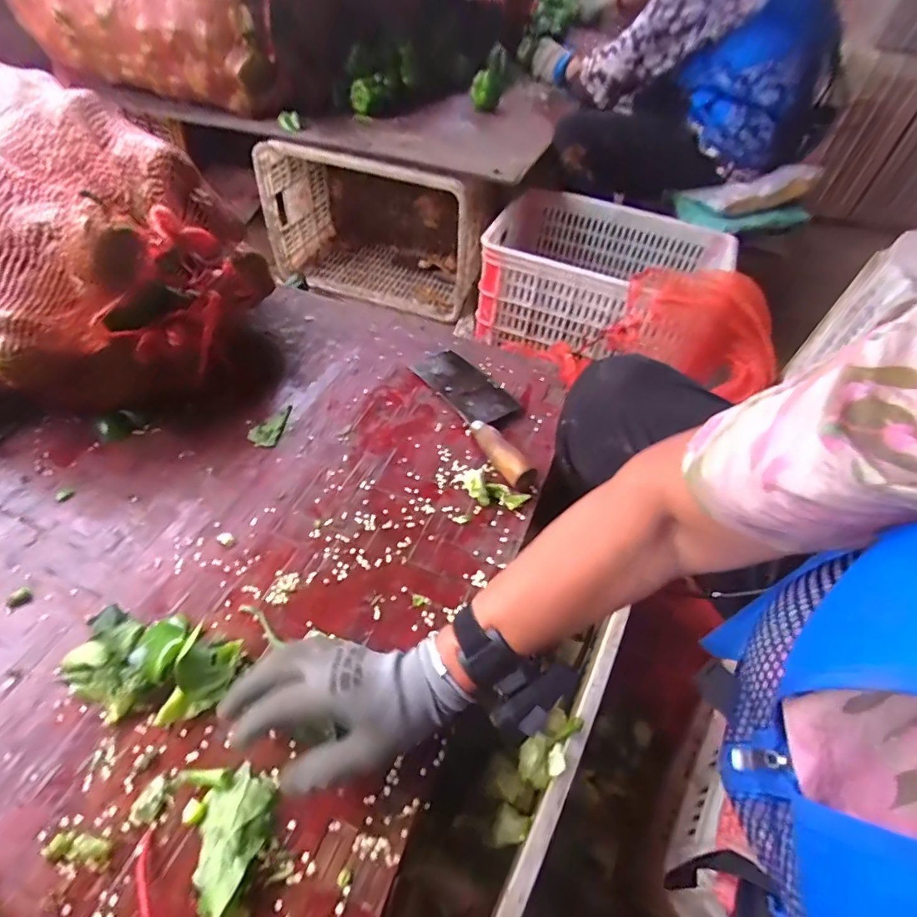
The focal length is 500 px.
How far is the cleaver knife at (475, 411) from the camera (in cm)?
61.6
